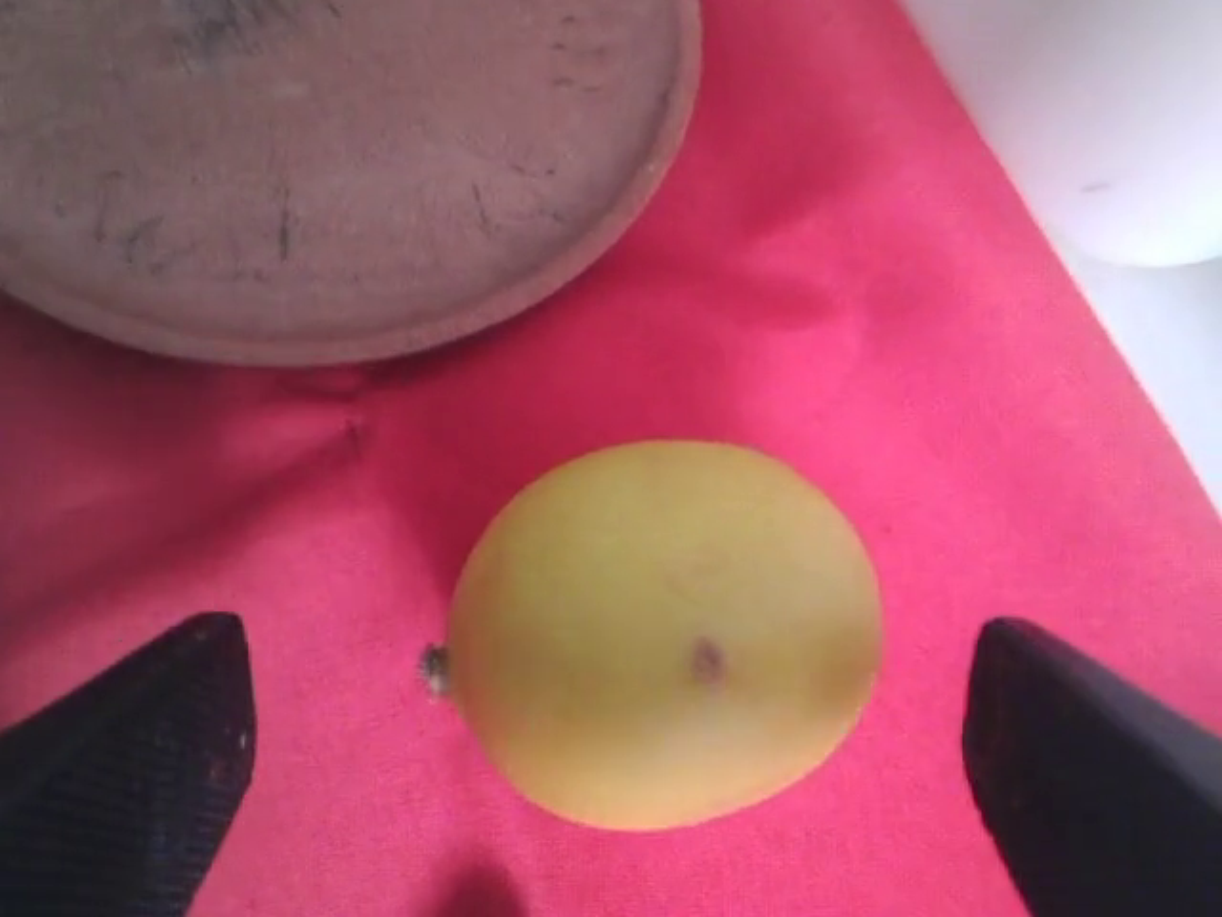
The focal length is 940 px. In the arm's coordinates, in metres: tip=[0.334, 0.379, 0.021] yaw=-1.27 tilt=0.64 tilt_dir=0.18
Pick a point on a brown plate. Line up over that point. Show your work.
Brown plate: at (327, 155)
Going straight down, the gripper lands at: (602, 671)
Gap right in the picture ≈ -0.048 m
Gap up in the picture ≈ 0.091 m
Picture right, in the arm's axes = (cos(yaw), sin(yaw)) = (cos(-1.27), sin(-1.27)) = (0.296, -0.955)
Picture up, in the arm's axes = (-sin(yaw), cos(yaw)) = (0.955, 0.296)
Move = gap right × picture right + gap up × picture up = -0.048 × (0.296, -0.955) + 0.091 × (0.955, 0.296) = (0.073, 0.073) m
Goal = tip + move = (0.334, 0.379) + (0.073, 0.073) = (0.407, 0.452) m
Distance to move = √(0.073² + 0.073²) = 0.103 m
Already lined up (within 0.02 m)? 0.103 ≥ 0.02, so no
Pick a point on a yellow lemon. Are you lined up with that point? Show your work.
Yellow lemon: at (669, 633)
Going straight down, the gripper lands at: (602, 671)
Gap right in the picture ≈ 0.008 m
Gap up in the picture ≈ 0.004 m
Picture right, in the arm's axes = (cos(yaw), sin(yaw)) = (cos(-1.27), sin(-1.27)) = (0.296, -0.955)
Picture up, in the arm's axes = (-sin(yaw), cos(yaw)) = (0.955, 0.296)
Move = gap right × picture right + gap up × picture up = 0.008 × (0.296, -0.955) + 0.004 × (0.955, 0.296) = (0.006, -0.006) m
Goal = tip + move = (0.334, 0.379) + (0.006, -0.006) = (0.340, 0.373) m
Distance to move = √(0.006² + (-0.006)²) = 0.008 m
Lined up (within 0.02 m)? 0.008 < 0.02, so yes
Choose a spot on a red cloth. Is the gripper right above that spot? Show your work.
Red cloth: at (841, 287)
Going straight down, the gripper lands at: (602, 671)
Gap right in the picture ≈ 0.050 m
Gap up in the picture ≈ 0.073 m
Picture right, in the arm's axes = (cos(yaw), sin(yaw)) = (cos(-1.27), sin(-1.27)) = (0.296, -0.955)
Picture up, in the arm's axes = (-sin(yaw), cos(yaw)) = (0.955, 0.296)
Move = gap right × picture right + gap up × picture up = 0.050 × (0.296, -0.955) + 0.073 × (0.955, 0.296) = (0.085, -0.026) m
Goal = tip + move = (0.334, 0.379) + (0.085, -0.026) = (0.419, 0.353) m
Distance to move = √(0.085² + (-0.026)²) = 0.089 m
Lined up (within 0.02 m)? 0.089 ≥ 0.02, so no
